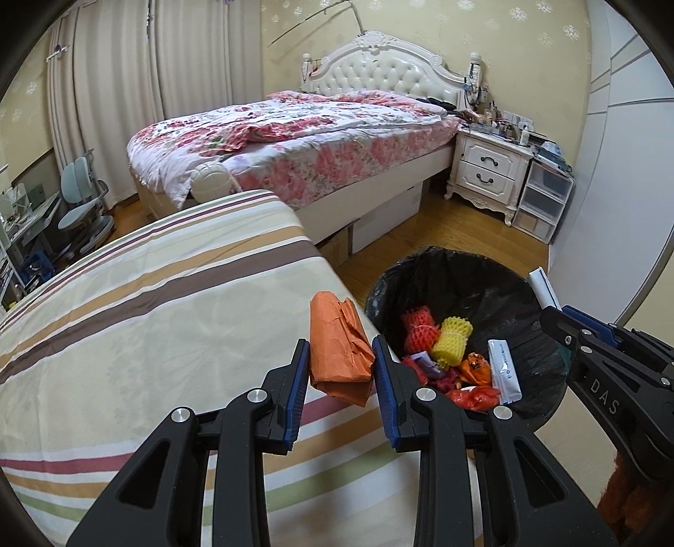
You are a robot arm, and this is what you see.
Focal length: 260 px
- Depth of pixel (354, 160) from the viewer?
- around 81.6 cm
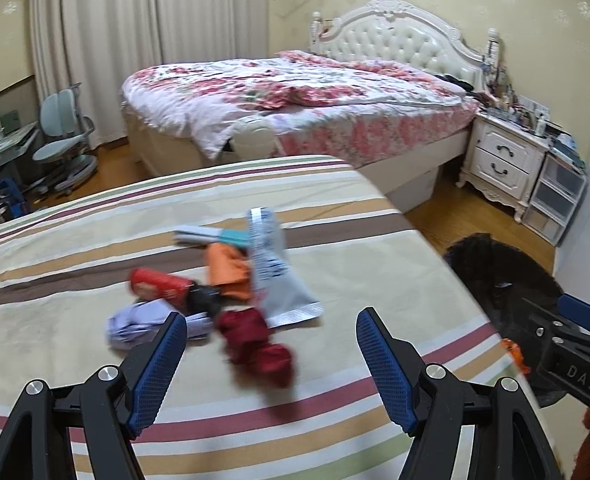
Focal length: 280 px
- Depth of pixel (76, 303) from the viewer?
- around 17.7 cm
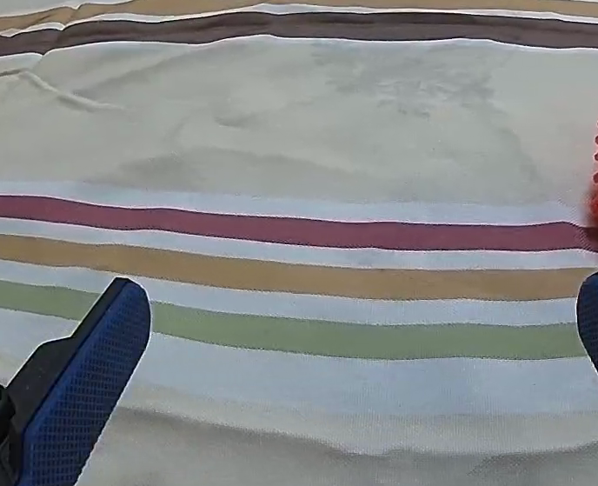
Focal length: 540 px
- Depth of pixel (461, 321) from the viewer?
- around 16.0 cm
